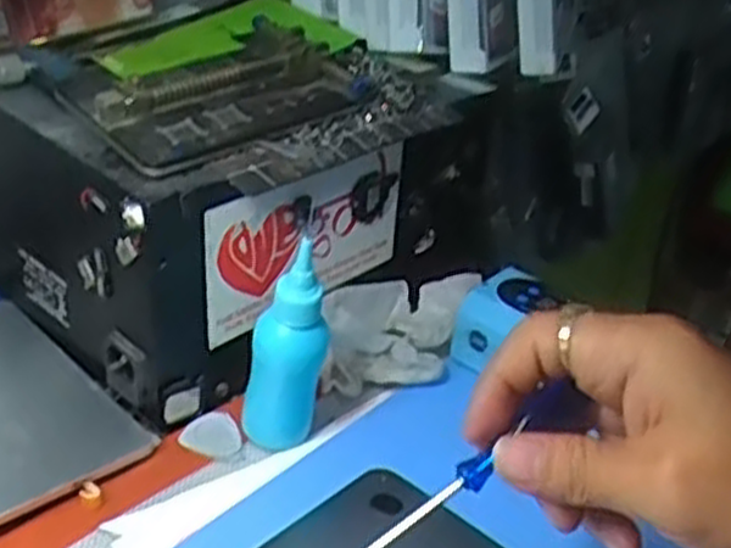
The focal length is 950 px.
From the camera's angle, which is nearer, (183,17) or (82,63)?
(82,63)

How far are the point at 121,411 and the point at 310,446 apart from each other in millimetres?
95

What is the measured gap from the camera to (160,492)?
436mm

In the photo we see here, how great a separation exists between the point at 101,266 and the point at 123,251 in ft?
0.103

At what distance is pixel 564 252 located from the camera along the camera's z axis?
88.0cm

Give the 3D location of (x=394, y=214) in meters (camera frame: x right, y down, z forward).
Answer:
(0.016, -0.033, 0.529)

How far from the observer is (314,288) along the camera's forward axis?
1.371 feet

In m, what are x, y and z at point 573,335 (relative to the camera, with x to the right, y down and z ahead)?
(0.069, 0.020, 0.314)

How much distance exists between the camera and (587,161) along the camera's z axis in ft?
2.567

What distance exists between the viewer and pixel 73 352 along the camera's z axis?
0.507 meters

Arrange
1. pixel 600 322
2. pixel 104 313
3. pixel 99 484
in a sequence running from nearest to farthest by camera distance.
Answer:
pixel 600 322, pixel 99 484, pixel 104 313

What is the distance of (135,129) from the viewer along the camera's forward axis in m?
0.434

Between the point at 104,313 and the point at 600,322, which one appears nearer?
the point at 600,322

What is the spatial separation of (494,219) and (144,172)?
0.410m

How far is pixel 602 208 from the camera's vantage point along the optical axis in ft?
2.762

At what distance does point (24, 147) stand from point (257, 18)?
5.78 inches

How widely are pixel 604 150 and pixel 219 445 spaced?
1.473 feet

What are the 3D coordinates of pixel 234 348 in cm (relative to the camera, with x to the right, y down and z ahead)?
(-6.7, 3.8, 48.7)

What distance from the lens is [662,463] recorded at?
29.2cm

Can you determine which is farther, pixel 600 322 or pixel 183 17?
pixel 183 17

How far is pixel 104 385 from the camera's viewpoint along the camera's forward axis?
0.482 m

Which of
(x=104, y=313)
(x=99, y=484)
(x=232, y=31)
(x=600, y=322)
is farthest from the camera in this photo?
(x=232, y=31)

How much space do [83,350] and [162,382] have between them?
66 mm
